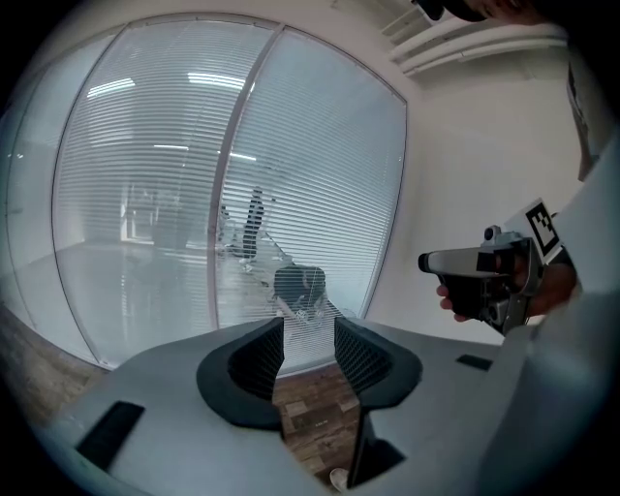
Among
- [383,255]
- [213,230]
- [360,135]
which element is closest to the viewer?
[213,230]

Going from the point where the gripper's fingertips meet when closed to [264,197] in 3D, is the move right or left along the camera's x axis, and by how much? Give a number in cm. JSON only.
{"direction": "left", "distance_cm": 22.0}

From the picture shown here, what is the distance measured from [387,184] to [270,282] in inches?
39.32

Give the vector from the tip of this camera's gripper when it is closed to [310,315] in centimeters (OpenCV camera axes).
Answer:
(-1.2, 40.0, 80.6)

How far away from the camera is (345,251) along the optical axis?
35.94 inches

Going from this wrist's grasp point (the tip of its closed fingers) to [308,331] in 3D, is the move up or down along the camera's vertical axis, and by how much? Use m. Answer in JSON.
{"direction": "down", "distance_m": 0.545}

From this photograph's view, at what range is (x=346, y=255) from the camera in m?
0.922

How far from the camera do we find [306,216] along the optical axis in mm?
745

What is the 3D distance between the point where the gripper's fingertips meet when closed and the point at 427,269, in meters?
0.125

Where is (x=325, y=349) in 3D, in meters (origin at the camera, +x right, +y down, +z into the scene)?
(0.117, 0.861, 1.081)

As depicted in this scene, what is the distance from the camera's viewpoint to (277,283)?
764 mm

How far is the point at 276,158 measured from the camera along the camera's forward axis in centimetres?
61.0

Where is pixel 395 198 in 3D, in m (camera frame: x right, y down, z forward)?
(0.644, -0.374, 0.992)

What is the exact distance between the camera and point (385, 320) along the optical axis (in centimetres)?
103.8

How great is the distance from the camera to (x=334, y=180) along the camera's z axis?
0.761m

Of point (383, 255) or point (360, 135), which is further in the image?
point (383, 255)

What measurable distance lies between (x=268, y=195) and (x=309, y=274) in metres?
0.484

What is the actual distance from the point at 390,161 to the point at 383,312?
3.823ft

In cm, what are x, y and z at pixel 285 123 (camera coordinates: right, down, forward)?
(-12.4, -59.7, 57.5)

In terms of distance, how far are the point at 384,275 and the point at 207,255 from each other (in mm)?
1173

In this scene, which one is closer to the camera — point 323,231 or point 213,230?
point 213,230

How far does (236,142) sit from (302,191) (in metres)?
0.381

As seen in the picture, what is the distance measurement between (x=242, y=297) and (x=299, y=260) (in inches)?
14.33

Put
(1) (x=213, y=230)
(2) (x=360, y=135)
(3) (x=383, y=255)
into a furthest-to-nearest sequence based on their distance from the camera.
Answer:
(3) (x=383, y=255)
(2) (x=360, y=135)
(1) (x=213, y=230)

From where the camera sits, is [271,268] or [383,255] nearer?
[271,268]

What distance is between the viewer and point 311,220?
76.2cm

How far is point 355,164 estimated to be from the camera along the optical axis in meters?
0.785
